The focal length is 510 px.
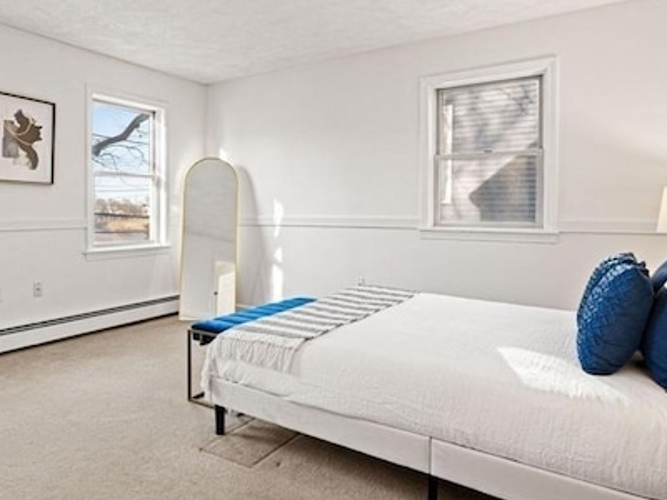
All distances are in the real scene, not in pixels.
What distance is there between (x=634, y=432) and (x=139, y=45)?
414cm

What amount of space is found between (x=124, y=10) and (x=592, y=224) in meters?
3.59

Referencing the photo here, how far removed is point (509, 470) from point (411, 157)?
2939mm

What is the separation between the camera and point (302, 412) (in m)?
2.27

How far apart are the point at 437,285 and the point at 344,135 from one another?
1554mm

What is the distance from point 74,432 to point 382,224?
2922 mm

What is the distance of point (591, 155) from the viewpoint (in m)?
3.80

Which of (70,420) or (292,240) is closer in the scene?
(70,420)

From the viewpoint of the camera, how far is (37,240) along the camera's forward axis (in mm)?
3854

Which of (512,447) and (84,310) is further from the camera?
(84,310)

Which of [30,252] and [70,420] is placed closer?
[70,420]

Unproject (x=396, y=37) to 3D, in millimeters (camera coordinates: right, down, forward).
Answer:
(489, -1736, 4139)

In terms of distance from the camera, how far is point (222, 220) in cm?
506

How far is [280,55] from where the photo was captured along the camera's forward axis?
4489mm

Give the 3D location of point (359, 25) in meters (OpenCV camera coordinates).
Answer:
(0.18, -1.71, 3.83)

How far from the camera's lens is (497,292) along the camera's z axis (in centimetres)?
412

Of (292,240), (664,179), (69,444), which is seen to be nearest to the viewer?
(69,444)

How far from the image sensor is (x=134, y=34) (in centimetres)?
376

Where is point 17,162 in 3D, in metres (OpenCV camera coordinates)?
(-2.49, -0.69, 3.65)

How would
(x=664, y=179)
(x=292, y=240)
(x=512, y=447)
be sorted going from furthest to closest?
(x=292, y=240) > (x=664, y=179) > (x=512, y=447)

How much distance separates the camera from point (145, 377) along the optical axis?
3286 millimetres

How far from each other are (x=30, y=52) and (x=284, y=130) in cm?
233

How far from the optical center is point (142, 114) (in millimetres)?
4853
